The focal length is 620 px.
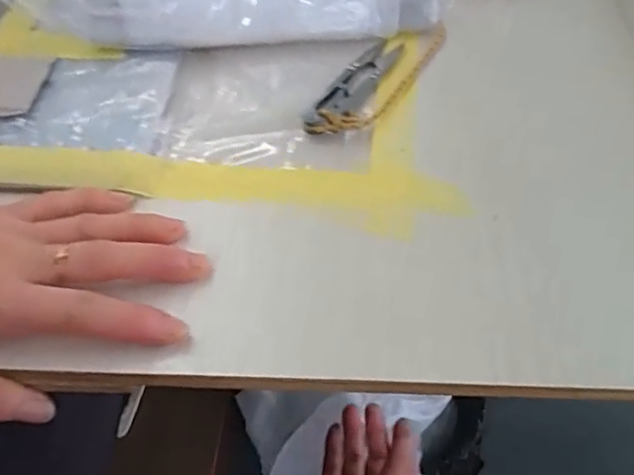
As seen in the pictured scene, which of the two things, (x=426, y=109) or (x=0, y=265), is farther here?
(x=426, y=109)

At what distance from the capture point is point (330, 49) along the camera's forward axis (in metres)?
0.39

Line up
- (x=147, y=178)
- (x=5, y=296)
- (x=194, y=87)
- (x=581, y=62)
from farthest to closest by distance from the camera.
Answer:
(x=581, y=62) > (x=194, y=87) > (x=147, y=178) > (x=5, y=296)

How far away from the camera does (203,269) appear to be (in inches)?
11.36

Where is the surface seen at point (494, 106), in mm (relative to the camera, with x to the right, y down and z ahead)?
(120, -89, 407)

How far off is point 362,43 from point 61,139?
188 millimetres

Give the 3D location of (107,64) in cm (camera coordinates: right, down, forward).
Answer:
(-12.5, -10.4, 37.3)

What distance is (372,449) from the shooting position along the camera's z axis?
1.510 feet

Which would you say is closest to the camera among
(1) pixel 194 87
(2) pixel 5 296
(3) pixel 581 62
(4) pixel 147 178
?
(2) pixel 5 296

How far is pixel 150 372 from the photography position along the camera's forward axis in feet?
0.86

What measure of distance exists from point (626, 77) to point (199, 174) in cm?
28.2

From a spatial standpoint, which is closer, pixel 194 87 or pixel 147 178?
pixel 147 178

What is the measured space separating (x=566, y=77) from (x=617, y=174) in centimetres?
8.7

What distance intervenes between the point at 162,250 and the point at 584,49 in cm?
31.4

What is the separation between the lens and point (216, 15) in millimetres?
374

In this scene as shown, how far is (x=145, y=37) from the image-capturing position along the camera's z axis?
14.73 inches

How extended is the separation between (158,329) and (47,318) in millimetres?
43

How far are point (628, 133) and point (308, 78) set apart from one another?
0.658ft

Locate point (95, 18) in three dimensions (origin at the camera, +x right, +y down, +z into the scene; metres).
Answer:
(-0.131, -0.130, 0.368)

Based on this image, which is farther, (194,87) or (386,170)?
(194,87)

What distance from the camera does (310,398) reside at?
0.82m

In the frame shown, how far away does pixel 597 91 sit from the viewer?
392 mm

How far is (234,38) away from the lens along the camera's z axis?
38.2 cm
